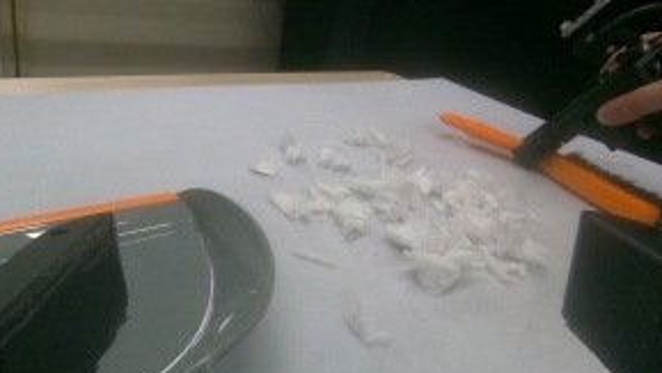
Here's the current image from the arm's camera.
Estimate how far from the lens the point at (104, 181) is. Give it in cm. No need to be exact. 29
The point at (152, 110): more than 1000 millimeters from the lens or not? No.
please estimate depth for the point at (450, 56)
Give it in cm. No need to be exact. 121
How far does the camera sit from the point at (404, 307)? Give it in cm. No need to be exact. 25
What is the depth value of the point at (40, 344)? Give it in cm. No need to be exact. 6
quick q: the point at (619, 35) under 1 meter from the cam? Yes.
